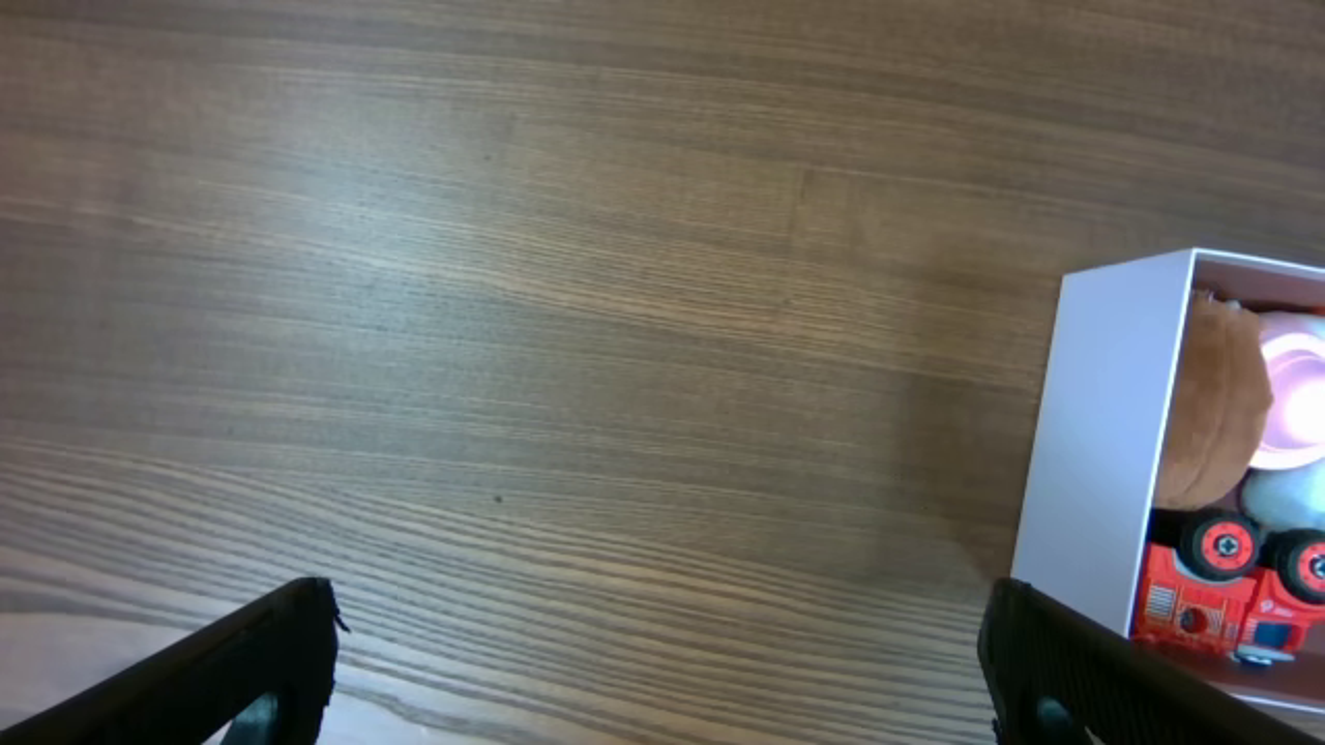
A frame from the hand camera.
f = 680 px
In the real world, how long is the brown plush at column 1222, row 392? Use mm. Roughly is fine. 92
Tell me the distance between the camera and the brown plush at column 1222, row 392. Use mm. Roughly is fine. 292
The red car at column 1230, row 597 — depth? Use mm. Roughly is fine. 320
